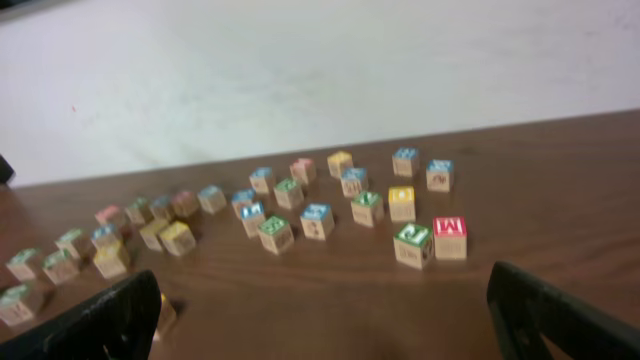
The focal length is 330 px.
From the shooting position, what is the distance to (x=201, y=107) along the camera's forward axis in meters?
0.654

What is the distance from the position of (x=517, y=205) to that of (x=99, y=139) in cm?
82.8

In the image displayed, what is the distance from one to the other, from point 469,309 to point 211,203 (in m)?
0.383

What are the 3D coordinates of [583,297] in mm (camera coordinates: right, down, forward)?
(219, 98, 264)

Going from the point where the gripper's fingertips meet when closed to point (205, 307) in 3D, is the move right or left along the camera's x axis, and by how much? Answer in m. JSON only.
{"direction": "left", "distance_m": 0.119}

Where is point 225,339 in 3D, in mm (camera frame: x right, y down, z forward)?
(-86, 152, 305)

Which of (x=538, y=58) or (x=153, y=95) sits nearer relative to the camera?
(x=538, y=58)

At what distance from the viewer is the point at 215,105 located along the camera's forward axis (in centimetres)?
64.7

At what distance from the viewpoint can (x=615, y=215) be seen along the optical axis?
0.333m

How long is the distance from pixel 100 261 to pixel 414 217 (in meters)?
0.401

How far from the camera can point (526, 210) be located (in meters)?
0.368

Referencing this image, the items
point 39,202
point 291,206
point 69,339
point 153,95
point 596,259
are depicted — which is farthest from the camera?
point 39,202

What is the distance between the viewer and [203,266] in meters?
0.405

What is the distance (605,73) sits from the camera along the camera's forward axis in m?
0.506

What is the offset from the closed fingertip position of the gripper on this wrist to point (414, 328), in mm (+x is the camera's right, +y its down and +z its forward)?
(83, 92, 179)

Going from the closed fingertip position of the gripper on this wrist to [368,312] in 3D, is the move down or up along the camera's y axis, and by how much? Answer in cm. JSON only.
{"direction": "down", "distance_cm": 8.8}

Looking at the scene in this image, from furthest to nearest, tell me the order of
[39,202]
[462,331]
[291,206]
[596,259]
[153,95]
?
[39,202] → [153,95] → [291,206] → [596,259] → [462,331]

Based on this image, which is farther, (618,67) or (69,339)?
(618,67)

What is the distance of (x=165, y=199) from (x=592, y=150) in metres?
0.637

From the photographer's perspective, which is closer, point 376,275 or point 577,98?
point 376,275

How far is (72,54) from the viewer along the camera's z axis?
25.44 inches

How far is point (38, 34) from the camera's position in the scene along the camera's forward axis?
0.637m

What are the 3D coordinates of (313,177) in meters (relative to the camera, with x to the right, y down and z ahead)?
(-0.005, -0.002, 0.539)

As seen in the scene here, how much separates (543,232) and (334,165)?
28.7 centimetres

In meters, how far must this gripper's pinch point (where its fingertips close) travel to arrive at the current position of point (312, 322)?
0.228

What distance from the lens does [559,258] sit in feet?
0.991

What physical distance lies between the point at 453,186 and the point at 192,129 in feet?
1.712
